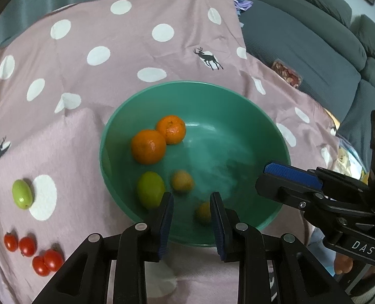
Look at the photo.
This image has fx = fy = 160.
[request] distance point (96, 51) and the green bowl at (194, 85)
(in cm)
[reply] Straight line: 35 cm.
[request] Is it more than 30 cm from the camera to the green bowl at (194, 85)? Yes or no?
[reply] no
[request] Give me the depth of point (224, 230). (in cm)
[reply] It's 7 cm away.
